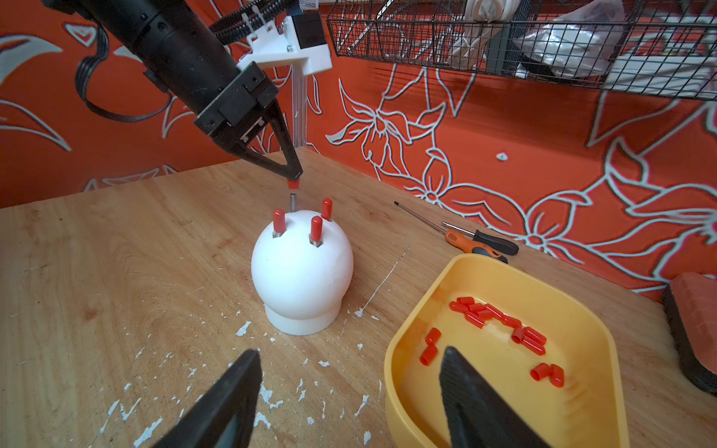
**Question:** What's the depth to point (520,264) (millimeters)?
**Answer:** 448 mm

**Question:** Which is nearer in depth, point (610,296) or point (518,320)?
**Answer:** point (518,320)

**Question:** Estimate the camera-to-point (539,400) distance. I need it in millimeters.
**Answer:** 256 mm

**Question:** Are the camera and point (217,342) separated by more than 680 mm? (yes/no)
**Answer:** no

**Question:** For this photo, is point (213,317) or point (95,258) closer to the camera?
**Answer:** point (213,317)

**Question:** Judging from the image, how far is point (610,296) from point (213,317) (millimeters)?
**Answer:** 596 mm

